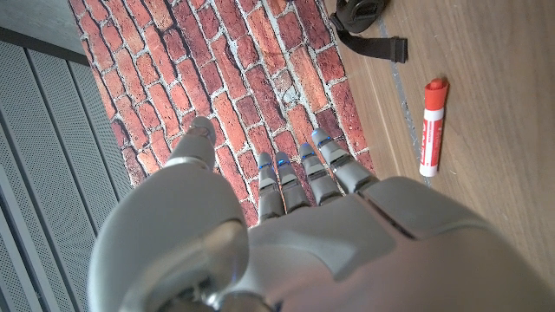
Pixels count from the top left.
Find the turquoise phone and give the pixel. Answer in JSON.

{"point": null}

Is the separation between the backpack strap and the camera under 460 millimetres? Answer in JSON.

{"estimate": true}

What distance is the spot at pixel (53,106) from the camera at, in millimetres? Answer in JSON.

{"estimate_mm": 1180}

